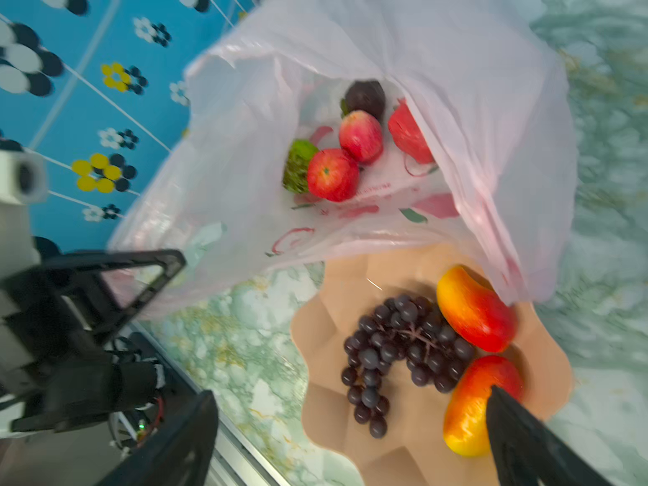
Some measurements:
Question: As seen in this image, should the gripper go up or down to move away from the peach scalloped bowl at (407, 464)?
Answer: Up.

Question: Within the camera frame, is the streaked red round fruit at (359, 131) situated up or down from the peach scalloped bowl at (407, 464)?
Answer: Up.

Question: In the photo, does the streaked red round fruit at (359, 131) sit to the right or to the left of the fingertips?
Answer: Right.

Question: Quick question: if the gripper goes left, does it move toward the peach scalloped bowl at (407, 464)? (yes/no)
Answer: No.

